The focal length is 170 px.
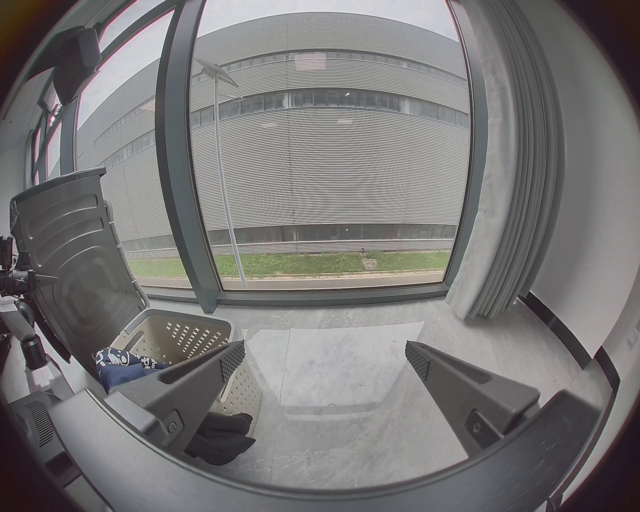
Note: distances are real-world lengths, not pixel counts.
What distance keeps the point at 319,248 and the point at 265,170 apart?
45.8 cm

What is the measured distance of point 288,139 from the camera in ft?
2.174

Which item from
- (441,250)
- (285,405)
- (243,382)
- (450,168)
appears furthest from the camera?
(441,250)

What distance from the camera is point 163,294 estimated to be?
3.070 feet

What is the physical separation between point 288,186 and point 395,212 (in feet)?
1.737

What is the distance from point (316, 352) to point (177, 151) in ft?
3.550

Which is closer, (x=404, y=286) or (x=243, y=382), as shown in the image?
(x=243, y=382)

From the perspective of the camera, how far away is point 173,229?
2.138 feet

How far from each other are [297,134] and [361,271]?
76.2 centimetres

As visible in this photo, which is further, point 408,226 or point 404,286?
point 404,286

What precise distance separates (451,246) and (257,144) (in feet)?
3.857

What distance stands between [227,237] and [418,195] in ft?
3.314

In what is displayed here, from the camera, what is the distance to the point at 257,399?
452 millimetres

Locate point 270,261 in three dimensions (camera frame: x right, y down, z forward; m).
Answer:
(-0.269, 0.026, 0.922)

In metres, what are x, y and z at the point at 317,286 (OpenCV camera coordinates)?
(-0.018, 0.171, 0.995)

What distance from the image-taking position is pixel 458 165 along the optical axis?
69.8 cm

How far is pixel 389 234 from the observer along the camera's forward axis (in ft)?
2.846

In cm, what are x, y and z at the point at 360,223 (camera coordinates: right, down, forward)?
(19.7, -16.2, 84.0)

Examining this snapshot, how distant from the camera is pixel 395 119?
2.036ft

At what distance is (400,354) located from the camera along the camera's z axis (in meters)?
0.644

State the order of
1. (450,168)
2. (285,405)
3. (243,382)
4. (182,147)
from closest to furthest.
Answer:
(243,382), (285,405), (182,147), (450,168)

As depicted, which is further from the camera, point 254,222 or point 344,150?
point 254,222

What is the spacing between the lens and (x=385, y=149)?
685 millimetres
